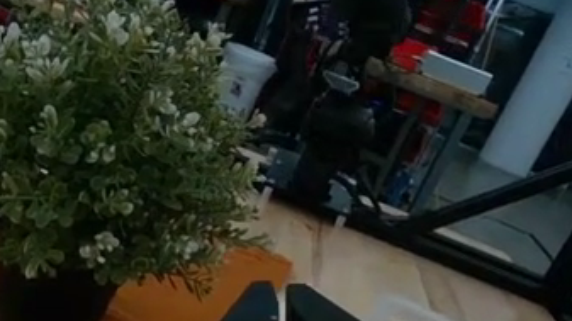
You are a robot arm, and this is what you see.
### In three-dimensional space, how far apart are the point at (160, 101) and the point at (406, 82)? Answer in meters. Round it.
2.43 m.

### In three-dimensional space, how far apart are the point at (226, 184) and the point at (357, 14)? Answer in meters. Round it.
0.37 m.

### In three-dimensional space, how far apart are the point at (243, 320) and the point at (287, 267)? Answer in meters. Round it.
0.49 m.

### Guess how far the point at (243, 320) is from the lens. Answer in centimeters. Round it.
8 cm.

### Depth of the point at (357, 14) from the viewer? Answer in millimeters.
600 mm.

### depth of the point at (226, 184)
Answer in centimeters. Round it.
28 cm.

